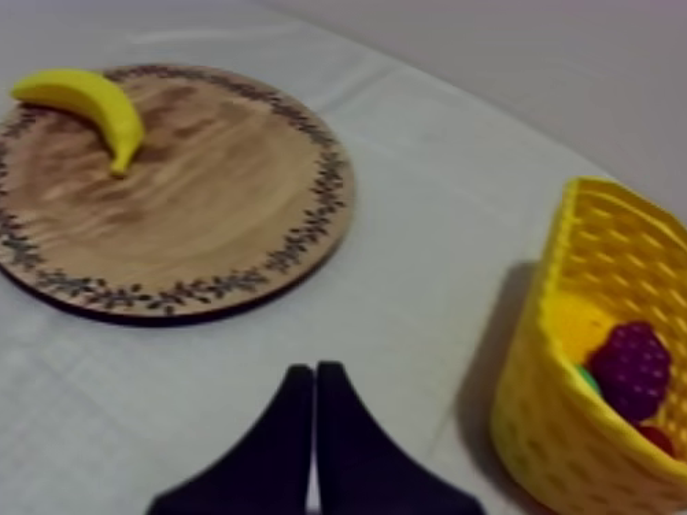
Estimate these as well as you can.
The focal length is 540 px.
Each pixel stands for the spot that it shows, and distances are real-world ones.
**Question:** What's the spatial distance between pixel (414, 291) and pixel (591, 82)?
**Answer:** 37.1 cm

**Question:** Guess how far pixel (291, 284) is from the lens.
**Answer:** 34.9 cm

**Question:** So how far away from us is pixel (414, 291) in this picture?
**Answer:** 37.3 cm

